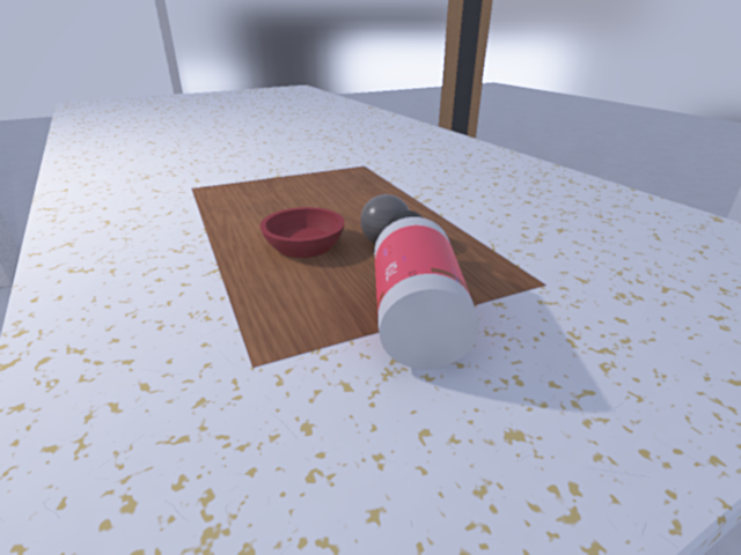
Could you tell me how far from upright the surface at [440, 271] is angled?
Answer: 74 degrees
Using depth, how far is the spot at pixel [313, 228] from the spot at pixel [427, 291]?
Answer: 19.9cm
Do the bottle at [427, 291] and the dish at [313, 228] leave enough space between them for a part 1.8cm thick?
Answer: yes
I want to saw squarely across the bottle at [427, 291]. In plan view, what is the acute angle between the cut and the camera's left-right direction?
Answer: 1 degree
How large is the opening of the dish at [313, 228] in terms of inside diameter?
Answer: 6.0cm
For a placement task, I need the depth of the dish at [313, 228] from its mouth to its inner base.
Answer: 1.6cm
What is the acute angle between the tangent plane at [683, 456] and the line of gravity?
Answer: 90 degrees
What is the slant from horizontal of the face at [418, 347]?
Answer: 90 degrees
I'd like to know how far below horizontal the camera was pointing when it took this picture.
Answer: 31 degrees
